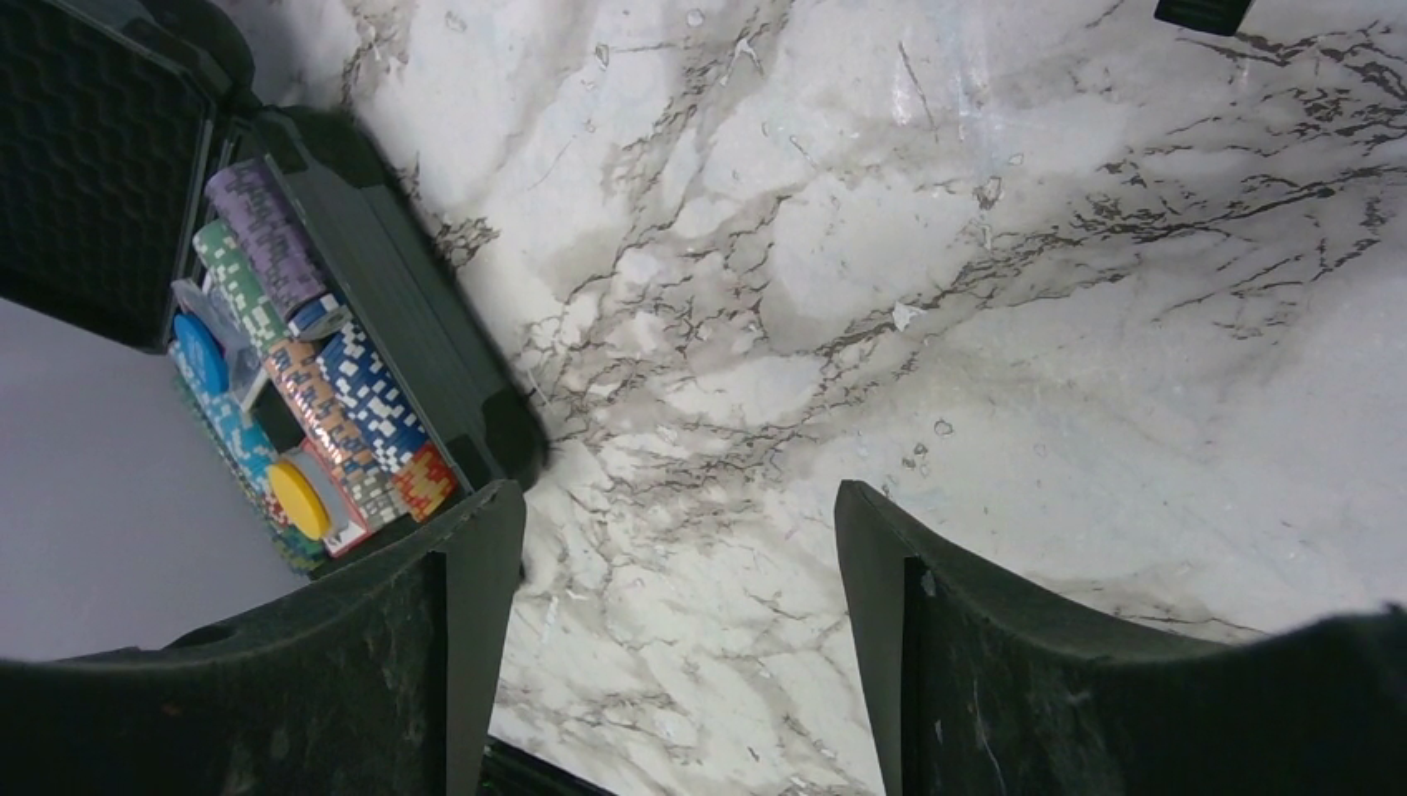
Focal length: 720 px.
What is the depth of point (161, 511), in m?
0.694
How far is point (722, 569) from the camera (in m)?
0.320
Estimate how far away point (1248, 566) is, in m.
0.184
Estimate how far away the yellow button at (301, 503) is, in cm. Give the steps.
Physical size ~ 4.9 cm
Edges: (276, 462), (321, 536)
Size in the image = sqrt((321 - 276)**2 + (536 - 462)**2) = 87 px
Distance from the camera = focal length * physical size / size in the image = 720 * 4.9 / 87 = 40.6 cm
